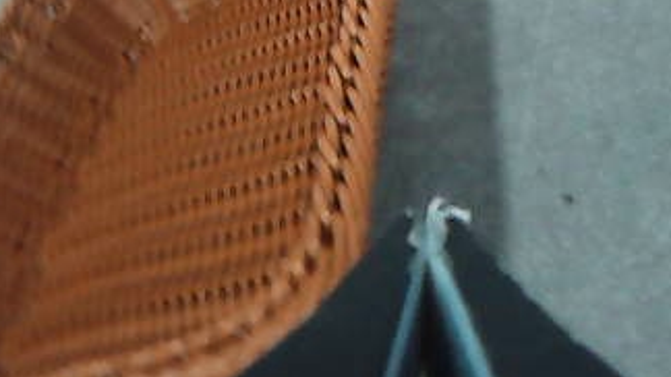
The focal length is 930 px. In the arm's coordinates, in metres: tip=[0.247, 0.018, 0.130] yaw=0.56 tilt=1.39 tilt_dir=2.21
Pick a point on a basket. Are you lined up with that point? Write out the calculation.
Basket: at (154, 121)
Where the gripper would land if lowered vertically: below the picture
Offset right in the picture ≈ -0.169 m
Offset up in the picture ≈ 0.225 m
Picture right, in the arm's axes = (cos(yaw), sin(yaw)) = (cos(0.56), sin(0.56)) = (0.847, 0.531)
Picture up, in the arm's axes = (-sin(yaw), cos(yaw)) = (-0.531, 0.847)
Move = offset right · picture right + offset up · picture up = -0.169 · (0.847, 0.531) + 0.225 · (-0.531, 0.847) = (-0.263, 0.101) m
New position = tip + move = (0.247, 0.018) + (-0.263, 0.101) = (-0.016, 0.119) m
Length of the move = √((-0.263)² + 0.101²) = 0.282 m
Lined up (within 0.02 m)? 0.282 ≥ 0.02, so no
